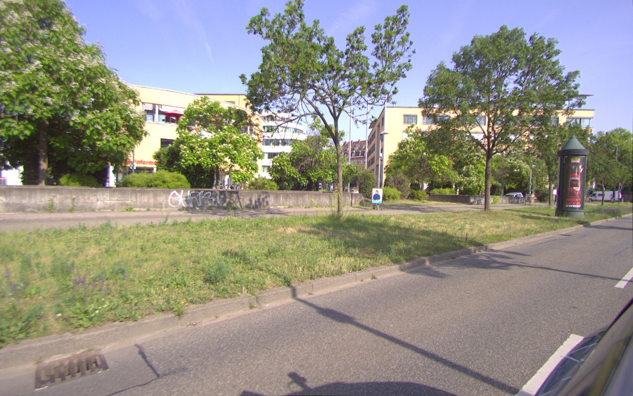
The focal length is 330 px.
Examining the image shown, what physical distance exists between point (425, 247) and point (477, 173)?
3719cm

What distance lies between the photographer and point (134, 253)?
6.10 metres

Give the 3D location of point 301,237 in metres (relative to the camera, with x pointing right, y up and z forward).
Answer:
(-0.27, -1.09, 8.61)

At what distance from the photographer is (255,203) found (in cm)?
1679

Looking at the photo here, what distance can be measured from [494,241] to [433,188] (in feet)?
113

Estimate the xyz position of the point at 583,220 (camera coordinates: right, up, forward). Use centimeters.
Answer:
(1466, -139, 1769)

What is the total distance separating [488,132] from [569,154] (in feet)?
22.1

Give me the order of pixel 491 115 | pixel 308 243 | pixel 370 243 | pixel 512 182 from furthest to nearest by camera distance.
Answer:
1. pixel 512 182
2. pixel 491 115
3. pixel 370 243
4. pixel 308 243

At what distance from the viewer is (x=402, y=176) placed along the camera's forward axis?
113 ft

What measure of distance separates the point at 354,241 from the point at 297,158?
1809 cm

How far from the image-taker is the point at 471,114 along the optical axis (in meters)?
19.5

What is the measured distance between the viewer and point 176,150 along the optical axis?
2010cm

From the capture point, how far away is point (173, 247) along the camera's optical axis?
6.79 meters

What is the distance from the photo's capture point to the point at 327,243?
26.0ft

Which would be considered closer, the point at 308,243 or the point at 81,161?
the point at 308,243

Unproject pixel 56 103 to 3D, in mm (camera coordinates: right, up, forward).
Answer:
(-10272, 3497, 13157)

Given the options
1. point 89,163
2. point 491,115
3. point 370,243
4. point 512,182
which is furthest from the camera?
point 512,182

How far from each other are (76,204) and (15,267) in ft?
26.5

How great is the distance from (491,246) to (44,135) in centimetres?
2278

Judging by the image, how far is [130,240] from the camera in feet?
23.5

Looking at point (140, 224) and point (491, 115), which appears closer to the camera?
point (140, 224)

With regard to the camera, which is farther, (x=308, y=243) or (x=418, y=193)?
(x=418, y=193)

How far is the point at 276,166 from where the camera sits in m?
24.6
